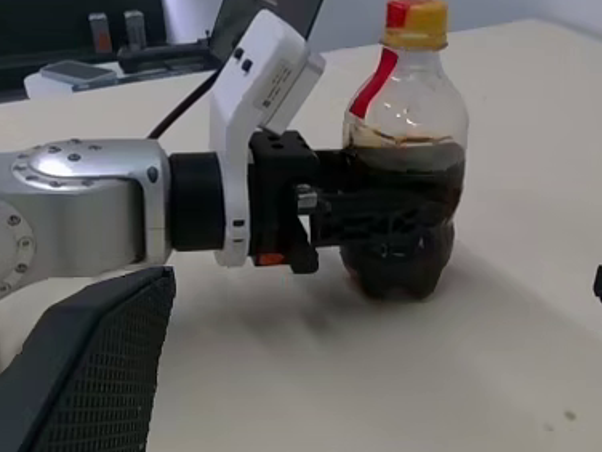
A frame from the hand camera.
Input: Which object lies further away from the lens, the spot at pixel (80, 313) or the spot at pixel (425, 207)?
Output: the spot at pixel (425, 207)
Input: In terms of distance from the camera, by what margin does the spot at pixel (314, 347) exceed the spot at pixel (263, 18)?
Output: around 4.6 centimeters
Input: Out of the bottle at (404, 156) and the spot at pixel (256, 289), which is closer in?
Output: the bottle at (404, 156)
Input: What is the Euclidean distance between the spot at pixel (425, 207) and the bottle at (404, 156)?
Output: around 3.0 centimeters
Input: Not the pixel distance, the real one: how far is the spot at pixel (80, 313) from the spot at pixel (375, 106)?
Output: around 26.3 centimeters
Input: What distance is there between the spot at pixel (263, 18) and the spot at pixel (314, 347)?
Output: around 17.1 centimeters
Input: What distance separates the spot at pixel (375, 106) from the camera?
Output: around 32.2 centimeters
